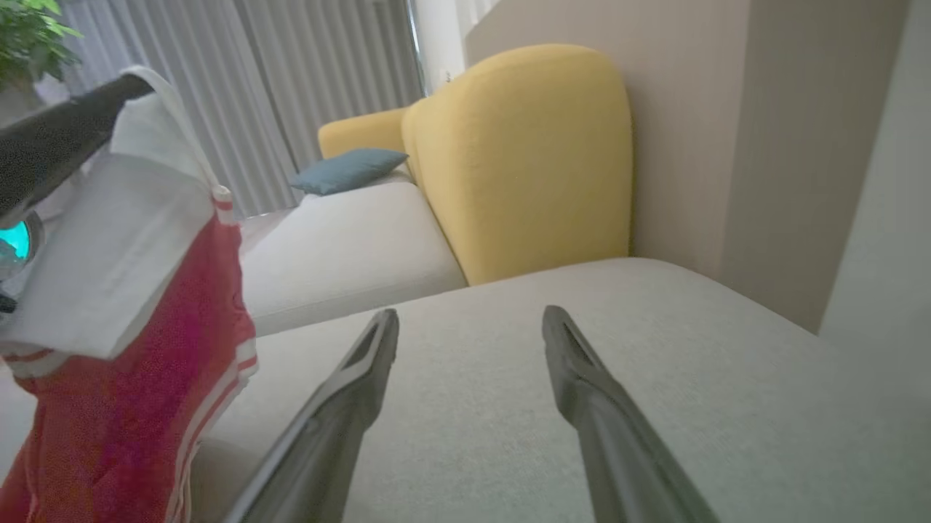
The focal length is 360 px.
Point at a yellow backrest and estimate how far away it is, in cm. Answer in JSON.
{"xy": [518, 135], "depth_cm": 55.2}
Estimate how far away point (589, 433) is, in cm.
7.7
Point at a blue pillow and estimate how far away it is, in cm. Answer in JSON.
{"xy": [337, 175], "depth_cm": 164.0}
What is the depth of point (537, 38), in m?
0.880
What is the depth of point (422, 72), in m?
3.151
